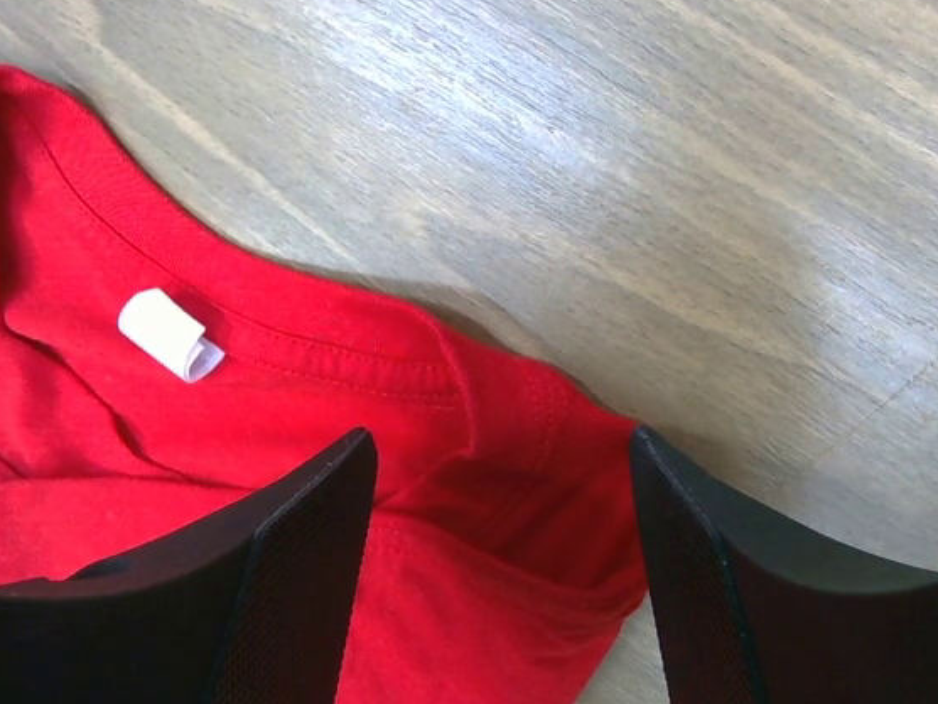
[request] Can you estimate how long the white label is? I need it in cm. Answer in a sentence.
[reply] The longest side of the white label is approximately 2.9 centimeters.
